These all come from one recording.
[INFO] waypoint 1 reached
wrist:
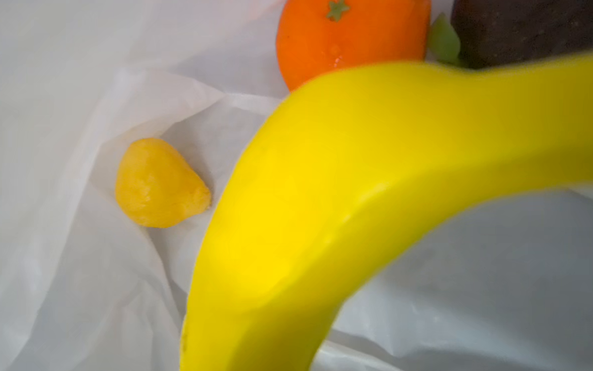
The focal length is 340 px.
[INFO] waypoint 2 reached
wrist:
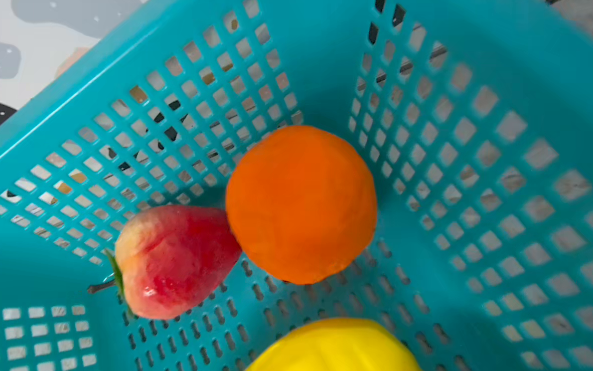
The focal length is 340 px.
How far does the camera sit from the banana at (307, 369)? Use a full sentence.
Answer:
The camera sees the banana at (307, 369) at a depth of 14.4 cm.
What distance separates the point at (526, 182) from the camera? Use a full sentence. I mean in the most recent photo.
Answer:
The z-distance from the camera to the point at (526, 182) is 11.8 cm.
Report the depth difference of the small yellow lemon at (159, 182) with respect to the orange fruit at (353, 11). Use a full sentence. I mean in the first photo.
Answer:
Depth-wise, the small yellow lemon at (159, 182) exceeds the orange fruit at (353, 11) by 3.0 cm.
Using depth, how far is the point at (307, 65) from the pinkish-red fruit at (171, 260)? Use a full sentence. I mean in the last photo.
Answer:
The segment joining the point at (307, 65) and the pinkish-red fruit at (171, 260) has a length of 11.7 cm.
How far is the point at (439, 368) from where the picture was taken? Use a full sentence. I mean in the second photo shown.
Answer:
Relative to the camera, the point at (439, 368) sits at a depth of 16.9 cm.
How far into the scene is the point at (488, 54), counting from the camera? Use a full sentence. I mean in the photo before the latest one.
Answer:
The point at (488, 54) lies at roughly 15.5 cm from the camera.
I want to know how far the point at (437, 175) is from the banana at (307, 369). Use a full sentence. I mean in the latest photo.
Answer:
Going straight from the point at (437, 175) to the banana at (307, 369) covers 9.6 cm.
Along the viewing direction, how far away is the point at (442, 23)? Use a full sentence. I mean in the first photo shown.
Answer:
In camera coordinates, the point at (442, 23) has a depth of 17.1 cm.
